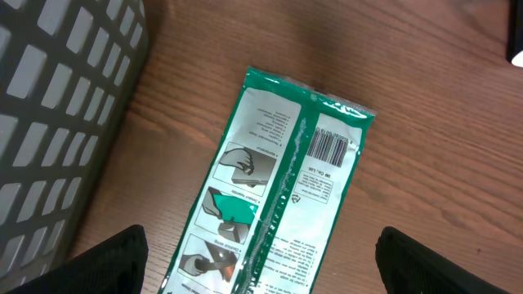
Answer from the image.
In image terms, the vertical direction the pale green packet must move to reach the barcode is up.
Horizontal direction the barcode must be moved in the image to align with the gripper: left.
